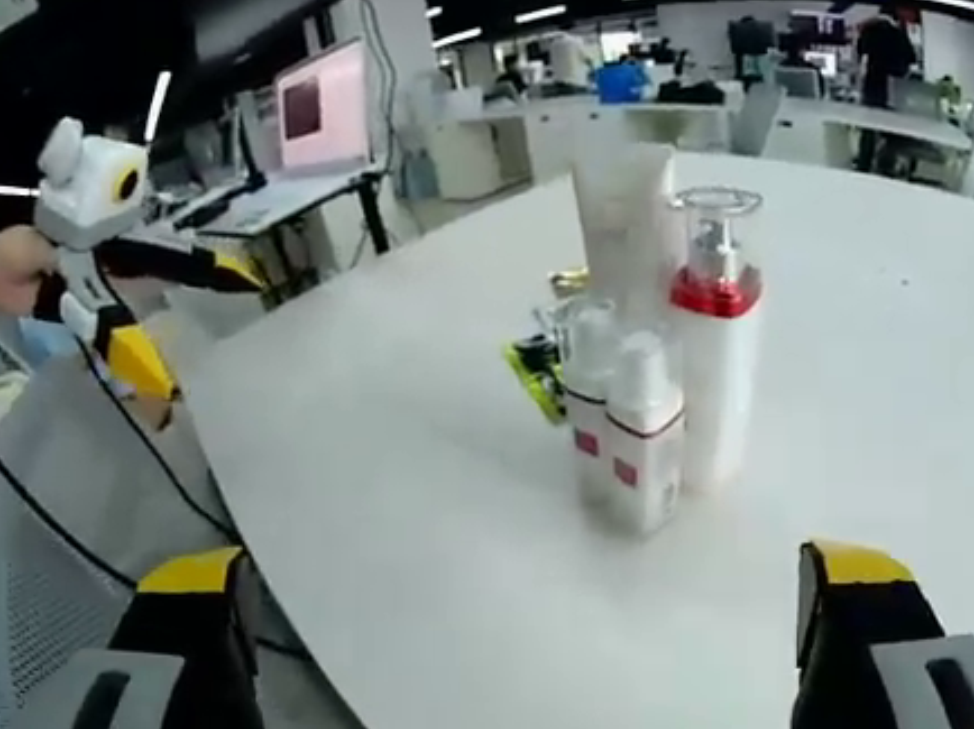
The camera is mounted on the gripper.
the small bottle at (x=645, y=398) how wide Answer: The breadth of the small bottle at (x=645, y=398) is about 1.3 in.
How far does the small bottle at (x=645, y=398) lie from the point of view of this shot? Answer: The distance from the camera to the small bottle at (x=645, y=398) is 7.6 in.
